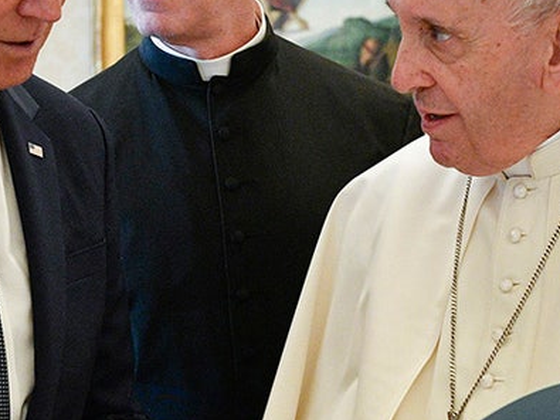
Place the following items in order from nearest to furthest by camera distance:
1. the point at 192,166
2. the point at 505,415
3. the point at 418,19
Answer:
1. the point at 505,415
2. the point at 418,19
3. the point at 192,166

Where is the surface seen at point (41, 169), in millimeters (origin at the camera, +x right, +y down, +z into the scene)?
(-315, -53, 2159)

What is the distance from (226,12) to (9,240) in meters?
1.00

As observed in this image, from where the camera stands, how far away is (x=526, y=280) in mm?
2315

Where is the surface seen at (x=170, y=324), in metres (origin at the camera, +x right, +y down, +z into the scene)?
(-0.20, 0.20, 2.93)

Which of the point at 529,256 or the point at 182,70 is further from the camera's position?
the point at 182,70

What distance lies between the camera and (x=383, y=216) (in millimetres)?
2484

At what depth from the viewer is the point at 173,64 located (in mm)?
3077

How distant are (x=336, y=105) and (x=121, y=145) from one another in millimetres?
427

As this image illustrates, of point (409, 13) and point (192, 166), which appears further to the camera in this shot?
point (192, 166)

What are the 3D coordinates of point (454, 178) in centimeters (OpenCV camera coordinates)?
(26, -5, 246)

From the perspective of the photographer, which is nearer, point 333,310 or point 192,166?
point 333,310

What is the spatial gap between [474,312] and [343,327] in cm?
21

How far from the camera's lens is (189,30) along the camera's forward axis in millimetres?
2951

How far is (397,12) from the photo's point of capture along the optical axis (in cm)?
224

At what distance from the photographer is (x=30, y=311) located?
2.08m

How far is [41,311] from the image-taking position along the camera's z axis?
205cm

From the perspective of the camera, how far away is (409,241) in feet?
7.94

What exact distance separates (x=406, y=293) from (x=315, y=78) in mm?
913

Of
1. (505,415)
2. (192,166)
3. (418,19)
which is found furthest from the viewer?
(192,166)

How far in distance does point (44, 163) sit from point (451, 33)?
567mm

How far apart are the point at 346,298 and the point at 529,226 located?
0.30 meters

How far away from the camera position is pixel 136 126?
10.2 ft
